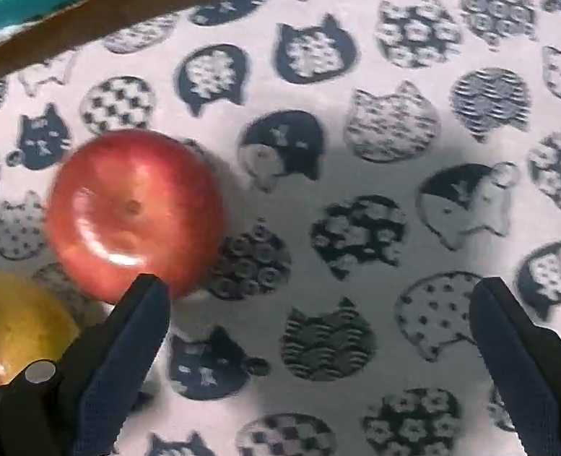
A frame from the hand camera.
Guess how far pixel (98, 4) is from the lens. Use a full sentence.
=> Pixel (98, 4) sits 0.336 m from the camera.
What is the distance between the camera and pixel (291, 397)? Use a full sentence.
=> The z-distance from the camera to pixel (291, 397) is 0.185 m.
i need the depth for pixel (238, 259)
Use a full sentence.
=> The depth of pixel (238, 259) is 0.203 m.
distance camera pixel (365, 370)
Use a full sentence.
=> In camera coordinates, pixel (365, 370) has a depth of 0.182 m.
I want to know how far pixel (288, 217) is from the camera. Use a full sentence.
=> The range from the camera to pixel (288, 217) is 0.200 m.
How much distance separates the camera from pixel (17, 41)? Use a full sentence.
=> Pixel (17, 41) appears at a camera distance of 0.341 m.
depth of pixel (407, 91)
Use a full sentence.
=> The z-distance from the camera to pixel (407, 91) is 0.192 m.
